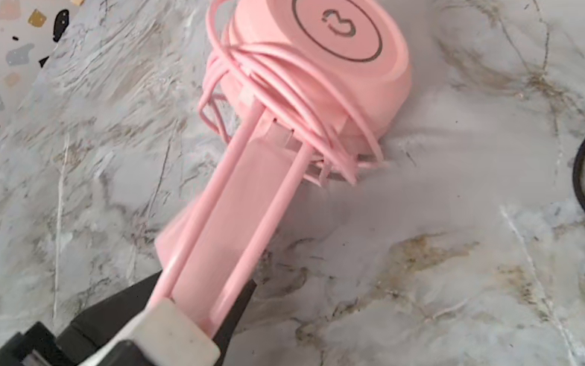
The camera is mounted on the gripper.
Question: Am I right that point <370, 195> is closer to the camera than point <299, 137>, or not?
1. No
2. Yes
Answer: 1

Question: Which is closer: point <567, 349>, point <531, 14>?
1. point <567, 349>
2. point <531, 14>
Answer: 1

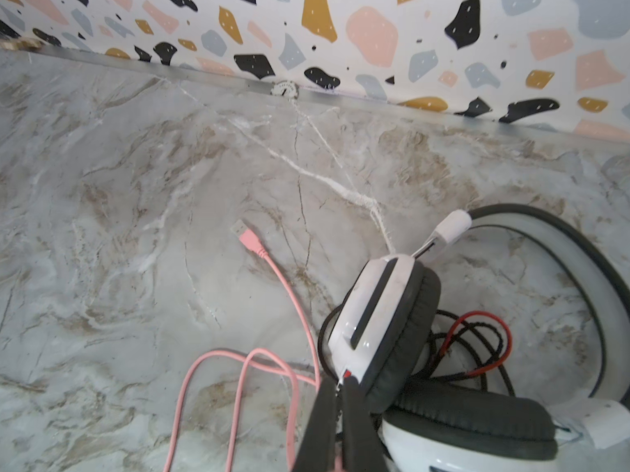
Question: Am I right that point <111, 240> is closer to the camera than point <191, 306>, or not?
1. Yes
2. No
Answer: 2

